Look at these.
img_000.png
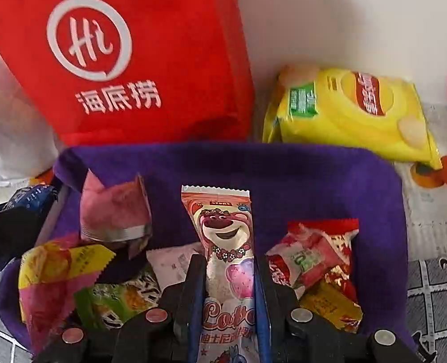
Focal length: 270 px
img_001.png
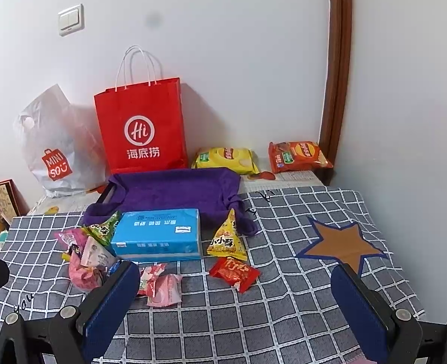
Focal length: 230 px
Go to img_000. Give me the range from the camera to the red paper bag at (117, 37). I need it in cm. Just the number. 18.0
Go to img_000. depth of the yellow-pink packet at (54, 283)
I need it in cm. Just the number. 15.7
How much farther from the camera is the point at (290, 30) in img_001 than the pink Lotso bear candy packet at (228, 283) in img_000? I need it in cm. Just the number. 45.4
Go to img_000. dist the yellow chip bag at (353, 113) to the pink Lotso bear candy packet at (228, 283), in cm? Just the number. 20.8
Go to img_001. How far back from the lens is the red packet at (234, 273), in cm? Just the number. 34.1
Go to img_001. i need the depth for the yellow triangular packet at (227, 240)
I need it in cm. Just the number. 38.8
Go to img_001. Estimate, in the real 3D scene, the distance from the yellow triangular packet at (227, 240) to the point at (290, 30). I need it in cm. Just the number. 60.3
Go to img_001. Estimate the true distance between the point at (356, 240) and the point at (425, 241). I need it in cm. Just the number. 16.7
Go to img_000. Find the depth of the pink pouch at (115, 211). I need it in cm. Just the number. 19.9
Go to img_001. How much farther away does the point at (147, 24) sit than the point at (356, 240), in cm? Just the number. 10.9
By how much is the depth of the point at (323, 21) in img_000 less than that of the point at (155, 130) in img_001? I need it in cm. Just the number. 33.3
